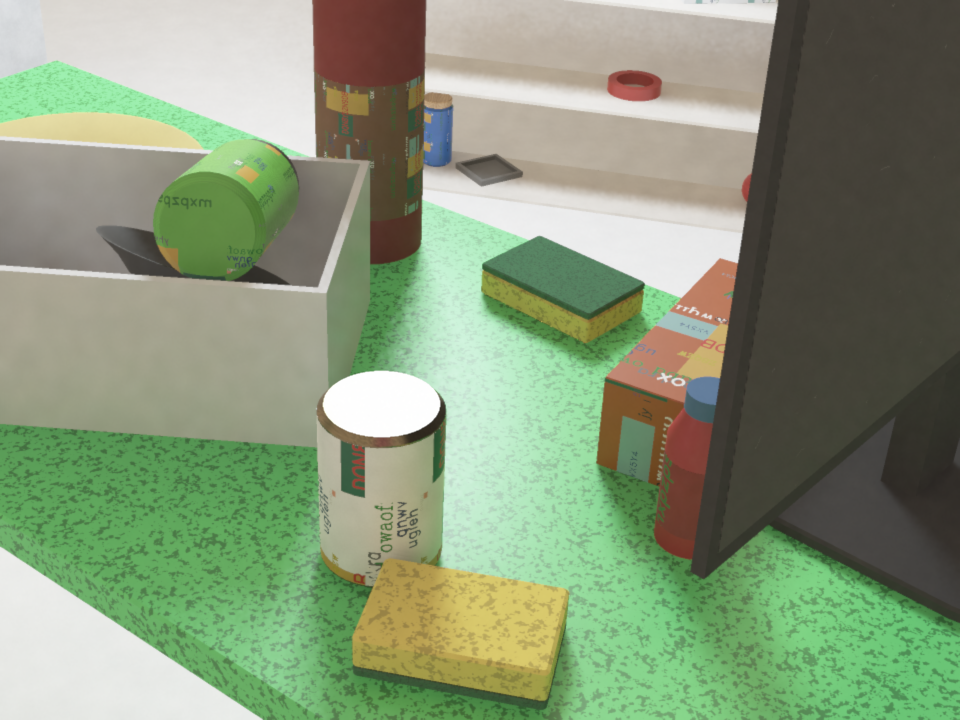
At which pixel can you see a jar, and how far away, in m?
(226, 210), 0.916 m

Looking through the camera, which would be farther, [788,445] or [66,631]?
[66,631]

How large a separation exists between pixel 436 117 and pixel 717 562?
2.425m

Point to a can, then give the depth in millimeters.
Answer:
(380,473), 796 millimeters

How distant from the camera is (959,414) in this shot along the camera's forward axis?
3.047 ft

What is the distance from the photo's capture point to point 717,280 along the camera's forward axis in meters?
1.035

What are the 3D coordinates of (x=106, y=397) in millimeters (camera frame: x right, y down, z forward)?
(-249, 25, 953)

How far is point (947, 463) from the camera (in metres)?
0.952

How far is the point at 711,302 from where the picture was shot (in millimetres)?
1008

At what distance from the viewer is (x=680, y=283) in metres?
2.707

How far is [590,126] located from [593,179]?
30.1cm

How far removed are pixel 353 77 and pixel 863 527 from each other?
0.505 meters

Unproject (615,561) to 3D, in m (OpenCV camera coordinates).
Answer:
(0.083, 0.123, 0.875)

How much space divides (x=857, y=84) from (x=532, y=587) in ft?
1.145

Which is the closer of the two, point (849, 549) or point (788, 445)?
point (788, 445)

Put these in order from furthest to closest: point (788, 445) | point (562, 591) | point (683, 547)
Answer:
point (683, 547), point (562, 591), point (788, 445)

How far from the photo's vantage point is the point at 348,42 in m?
1.080

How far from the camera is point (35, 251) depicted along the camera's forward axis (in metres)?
1.122

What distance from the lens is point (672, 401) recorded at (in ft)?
2.961
